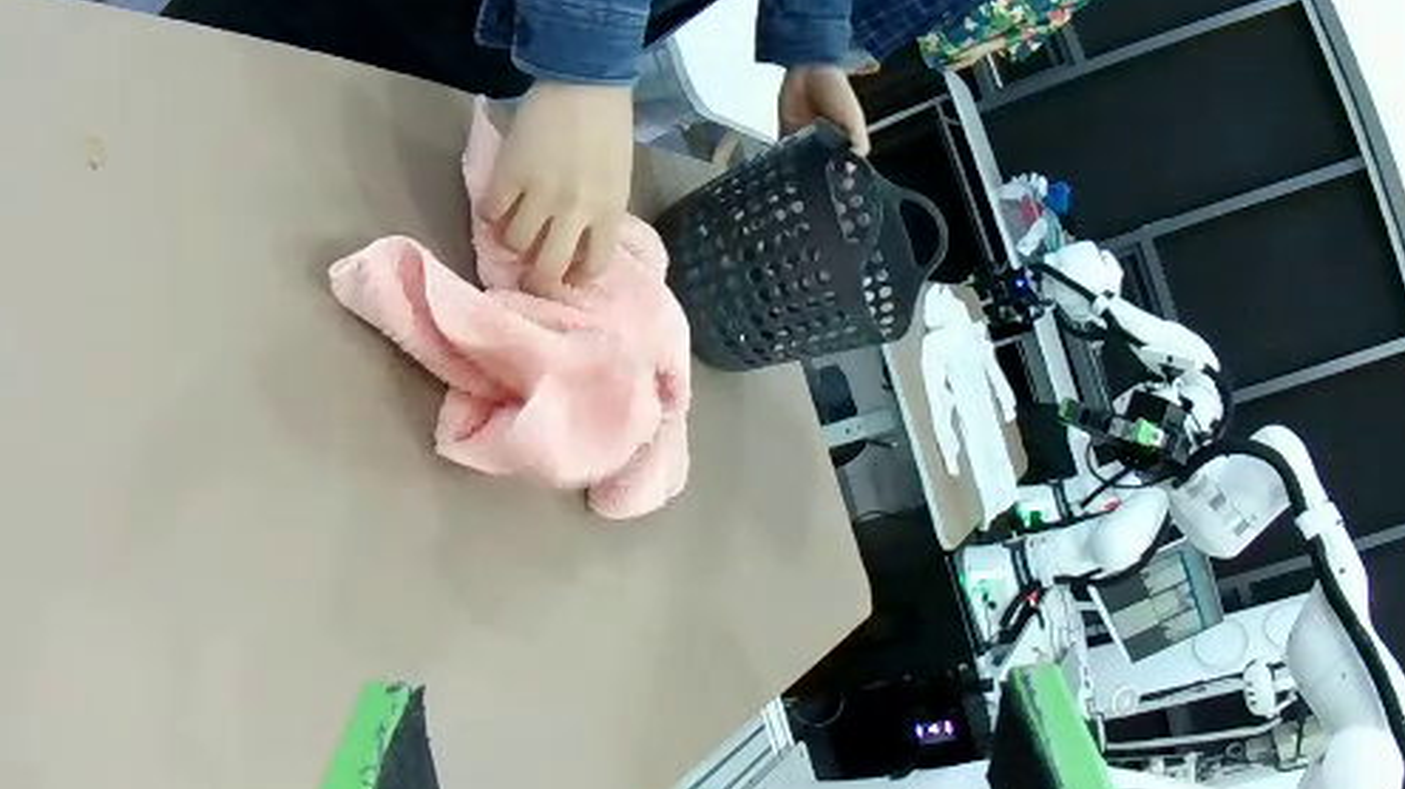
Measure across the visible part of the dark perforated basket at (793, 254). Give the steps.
Real span ≈ 20.6 cm
Opposite edges: (769, 149), (842, 349)
Span in the image = √((842 - 769)² + (349 - 149)²) = 213 px
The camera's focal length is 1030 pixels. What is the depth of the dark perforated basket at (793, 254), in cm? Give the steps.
Depth = focal length · real span / span in the image = 1030 · 20.6 / 213 = 99.6 cm
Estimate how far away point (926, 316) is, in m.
2.361
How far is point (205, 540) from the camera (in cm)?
48.6
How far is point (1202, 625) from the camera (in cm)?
279.2
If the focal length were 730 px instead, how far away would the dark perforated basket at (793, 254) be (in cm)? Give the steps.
Depth = focal length · real span / span in the image = 730 · 20.6 / 213 = 70.6 cm
